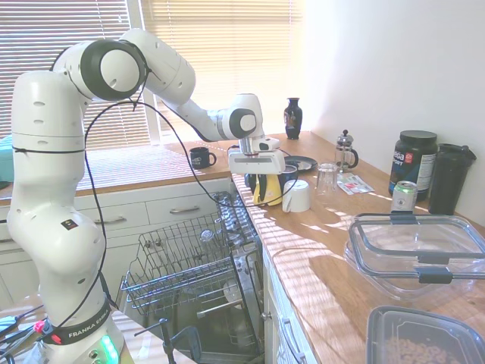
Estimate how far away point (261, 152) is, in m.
0.925
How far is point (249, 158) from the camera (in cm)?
97.3
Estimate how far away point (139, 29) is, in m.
0.600
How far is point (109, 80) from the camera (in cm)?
50.3
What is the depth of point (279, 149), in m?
0.932
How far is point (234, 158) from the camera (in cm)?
100.7
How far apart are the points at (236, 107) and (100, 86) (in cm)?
41.4
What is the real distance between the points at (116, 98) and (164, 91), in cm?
14.7
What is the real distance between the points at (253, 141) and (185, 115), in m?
0.221
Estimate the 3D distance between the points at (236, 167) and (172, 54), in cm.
45.6
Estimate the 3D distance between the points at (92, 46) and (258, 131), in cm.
52.8
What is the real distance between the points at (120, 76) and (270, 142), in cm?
50.0
